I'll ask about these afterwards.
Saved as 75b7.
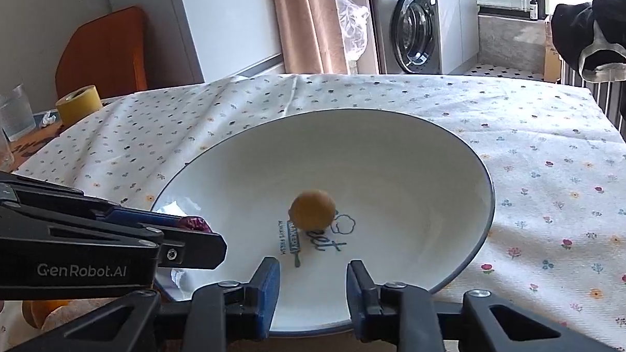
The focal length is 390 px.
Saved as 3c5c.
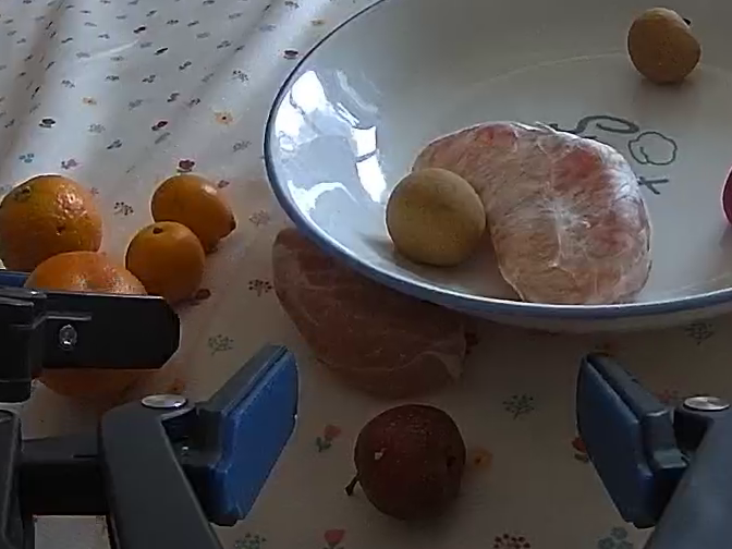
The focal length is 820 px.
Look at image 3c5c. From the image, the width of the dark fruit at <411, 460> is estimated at 2.4 centimeters.
